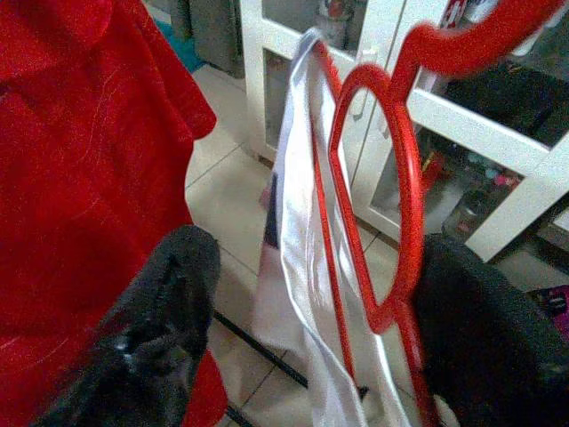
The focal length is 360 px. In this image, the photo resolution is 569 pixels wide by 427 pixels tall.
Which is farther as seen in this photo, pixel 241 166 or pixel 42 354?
pixel 241 166

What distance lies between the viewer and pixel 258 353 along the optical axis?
0.912 metres

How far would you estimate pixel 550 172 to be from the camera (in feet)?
2.069

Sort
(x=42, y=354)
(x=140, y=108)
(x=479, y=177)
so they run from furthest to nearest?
(x=479, y=177), (x=140, y=108), (x=42, y=354)

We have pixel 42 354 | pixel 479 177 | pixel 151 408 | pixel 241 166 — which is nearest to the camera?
pixel 151 408

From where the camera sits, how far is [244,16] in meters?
0.821

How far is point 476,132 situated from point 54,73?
681 millimetres

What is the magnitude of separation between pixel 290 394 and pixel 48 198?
79.9cm

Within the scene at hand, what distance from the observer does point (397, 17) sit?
0.637 meters

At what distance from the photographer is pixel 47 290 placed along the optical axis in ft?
0.788

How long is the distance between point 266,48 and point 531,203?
660mm

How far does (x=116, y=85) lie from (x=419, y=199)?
27.8 centimetres

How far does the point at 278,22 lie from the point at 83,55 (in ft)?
2.279

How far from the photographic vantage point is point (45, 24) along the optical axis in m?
0.198

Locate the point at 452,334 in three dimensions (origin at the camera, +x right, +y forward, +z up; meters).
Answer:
(0.034, 0.073, -0.025)

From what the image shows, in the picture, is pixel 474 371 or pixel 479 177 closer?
pixel 474 371

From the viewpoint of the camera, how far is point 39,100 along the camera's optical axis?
0.218m

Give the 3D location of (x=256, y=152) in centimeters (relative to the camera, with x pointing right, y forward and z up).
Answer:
(-9.4, 120.1, 19.2)

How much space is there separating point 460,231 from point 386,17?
1.837ft

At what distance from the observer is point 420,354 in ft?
0.267

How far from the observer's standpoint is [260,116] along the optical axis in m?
1.048

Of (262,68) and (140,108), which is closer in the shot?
(140,108)

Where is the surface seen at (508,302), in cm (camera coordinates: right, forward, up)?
(4.0, 6.4, -1.6)
